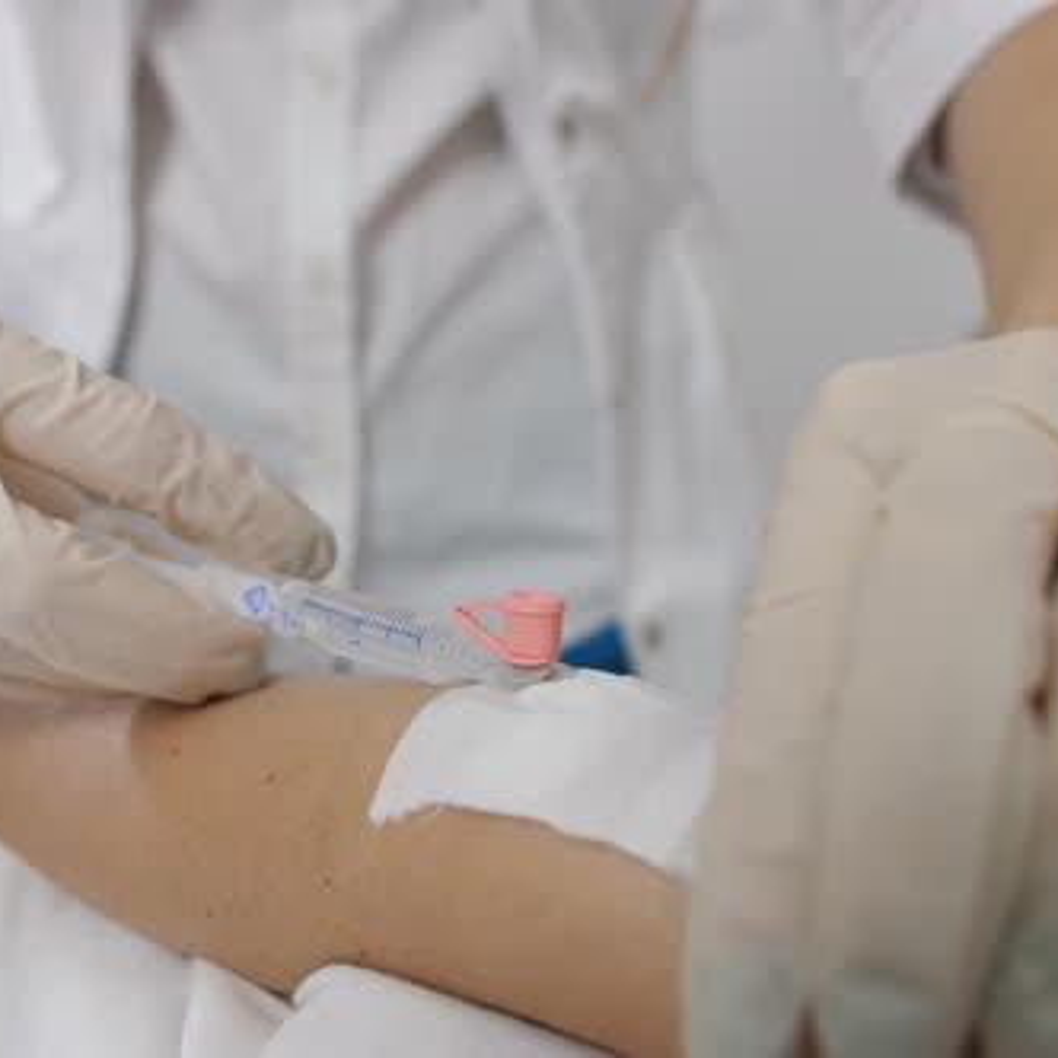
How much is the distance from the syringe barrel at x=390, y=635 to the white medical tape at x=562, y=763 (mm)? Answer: approximately 50 mm
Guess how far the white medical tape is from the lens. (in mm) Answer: approximately 342 mm
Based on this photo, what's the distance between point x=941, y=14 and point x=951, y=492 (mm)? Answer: approximately 260 mm
